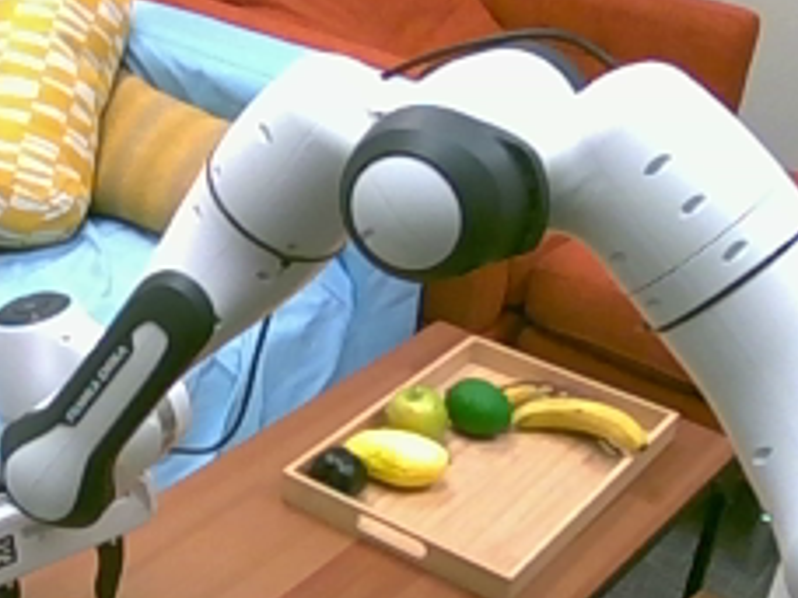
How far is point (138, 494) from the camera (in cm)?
127.9
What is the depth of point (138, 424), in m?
1.006
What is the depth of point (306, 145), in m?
0.887
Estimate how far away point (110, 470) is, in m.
1.035
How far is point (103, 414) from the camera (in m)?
1.009
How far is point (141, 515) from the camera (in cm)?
129.4
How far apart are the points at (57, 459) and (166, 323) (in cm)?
14.7
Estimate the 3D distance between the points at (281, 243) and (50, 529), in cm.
41.4
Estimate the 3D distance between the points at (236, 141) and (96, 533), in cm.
45.4
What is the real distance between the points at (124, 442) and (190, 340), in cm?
10.3
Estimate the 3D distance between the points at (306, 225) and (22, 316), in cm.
29.5
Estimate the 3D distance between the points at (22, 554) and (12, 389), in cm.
17.1
